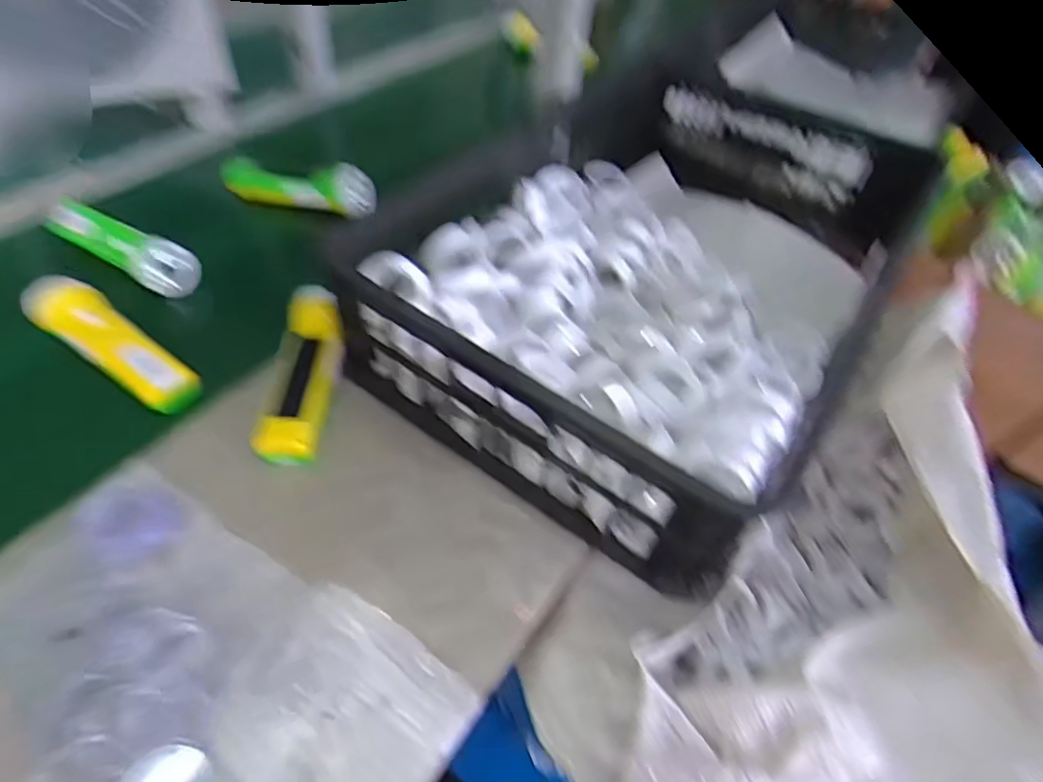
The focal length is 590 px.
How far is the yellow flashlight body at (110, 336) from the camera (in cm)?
52.7
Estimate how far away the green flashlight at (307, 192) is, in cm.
72.1
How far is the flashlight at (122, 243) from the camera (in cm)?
62.2
